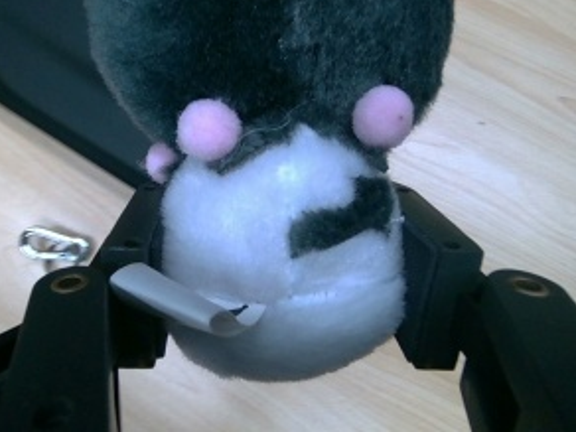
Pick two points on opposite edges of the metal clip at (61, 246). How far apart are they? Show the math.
True size ≈ 5.3 cm
Edge pixels: (19, 240), (88, 251)
Size in the image = √((88 - 19)² + (251 - 240)²) = 70 px
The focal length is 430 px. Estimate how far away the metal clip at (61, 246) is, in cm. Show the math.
Distance from the camera = focal length × true size / size in the image = 430 × 5.3 / 70 = 32.6 cm
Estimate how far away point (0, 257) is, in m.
0.316
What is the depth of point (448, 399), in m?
0.270
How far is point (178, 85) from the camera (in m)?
0.071
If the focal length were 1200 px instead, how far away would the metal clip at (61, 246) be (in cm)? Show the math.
Distance from the camera = focal length × true size / size in the image = 1200 × 5.3 / 70 = 90.9 cm
